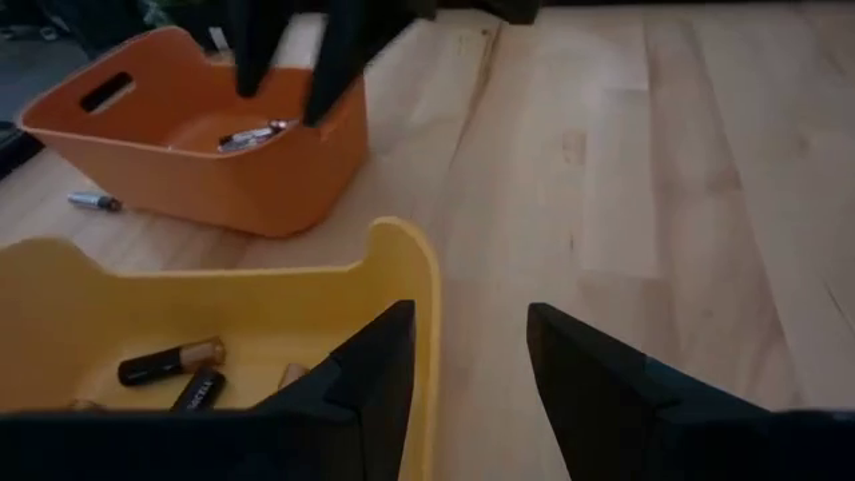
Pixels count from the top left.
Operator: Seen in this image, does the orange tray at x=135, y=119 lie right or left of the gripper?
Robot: left
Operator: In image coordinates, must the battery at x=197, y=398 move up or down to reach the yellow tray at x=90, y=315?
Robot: up
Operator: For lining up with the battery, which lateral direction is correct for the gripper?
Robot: left
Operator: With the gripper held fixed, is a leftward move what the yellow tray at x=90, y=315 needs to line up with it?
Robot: nope
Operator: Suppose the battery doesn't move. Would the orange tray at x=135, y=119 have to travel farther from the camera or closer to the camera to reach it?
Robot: closer
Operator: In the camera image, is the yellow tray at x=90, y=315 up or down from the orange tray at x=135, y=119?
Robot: down
